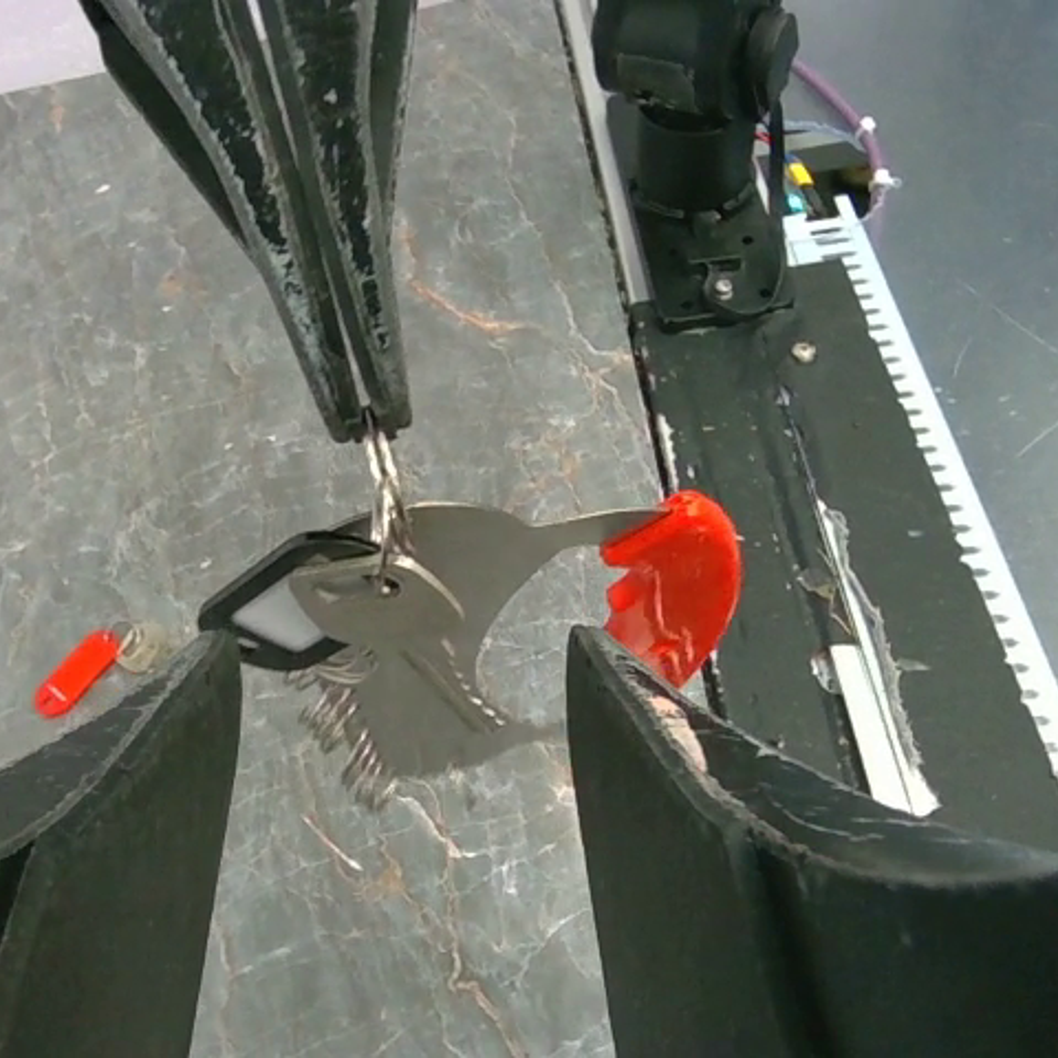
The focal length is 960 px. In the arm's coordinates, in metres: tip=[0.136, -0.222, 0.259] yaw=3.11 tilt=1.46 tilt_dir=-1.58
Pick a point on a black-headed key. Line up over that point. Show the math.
Black-headed key: at (283, 620)
Spot straight below the gripper: (554, 938)
Gap right in the picture ≈ -0.021 m
Gap up in the picture ≈ 0.008 m
Picture right, in the arm's axes = (cos(yaw), sin(yaw)) = (cos(3.11), sin(3.11)) = (-1.000, 0.032)
Picture up, in the arm's axes = (-sin(yaw), cos(yaw)) = (-0.032, -1.000)
Move = gap right × picture right + gap up × picture up = -0.021 × (-1.000, 0.032) + 0.008 × (-0.032, -1.000) = (0.021, -0.009) m
New position = tip + move = (0.136, -0.222) + (0.021, -0.009) = (0.157, -0.231) m
Distance to move = √(0.021² + (-0.009)²) = 0.023 m
Lined up already (within 0.02 m)? 0.023 ≥ 0.02, so no
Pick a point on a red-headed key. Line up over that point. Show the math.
Red-headed key: at (78, 673)
Spot straight below the gripper: (554, 938)
Gap right in the picture ≈ -0.212 m
Gap up in the picture ≈ 0.123 m
Picture right, in the arm's axes = (cos(yaw), sin(yaw)) = (cos(3.11), sin(3.11)) = (-1.000, 0.032)
Picture up, in the arm's axes = (-sin(yaw), cos(yaw)) = (-0.032, -1.000)
Move = gap right × picture right + gap up × picture up = -0.212 × (-1.000, 0.032) + 0.123 × (-0.032, -1.000) = (0.208, -0.130) m
New position = tip + move = (0.136, -0.222) + (0.208, -0.130) = (0.344, -0.352) m
Distance to move = √(0.208² + (-0.130)²) = 0.245 m
Lined up already (within 0.02 m)? 0.245 ≥ 0.02, so no
